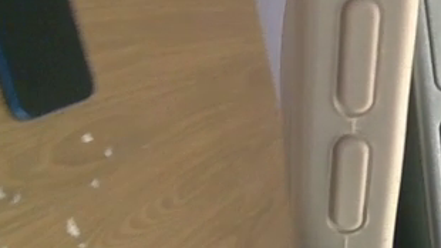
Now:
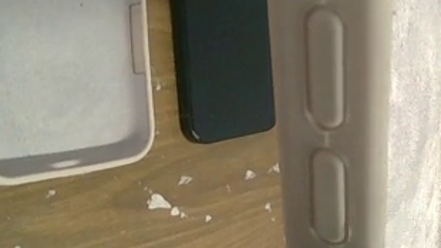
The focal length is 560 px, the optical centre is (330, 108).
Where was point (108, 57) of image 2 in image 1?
out of view
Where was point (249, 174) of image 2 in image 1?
out of view
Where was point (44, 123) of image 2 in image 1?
out of view
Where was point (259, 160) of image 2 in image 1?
out of view
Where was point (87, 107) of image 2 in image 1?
out of view
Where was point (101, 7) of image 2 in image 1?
out of view
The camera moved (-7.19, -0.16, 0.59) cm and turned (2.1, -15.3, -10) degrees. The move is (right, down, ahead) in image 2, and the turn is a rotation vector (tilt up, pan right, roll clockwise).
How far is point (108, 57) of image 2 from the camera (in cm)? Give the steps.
In image 1: out of view, so can't triangulate
Estimated depth ≈ 23.5 cm
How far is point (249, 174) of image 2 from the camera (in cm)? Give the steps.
In image 1: out of view, so can't triangulate
Estimated depth ≈ 31.7 cm
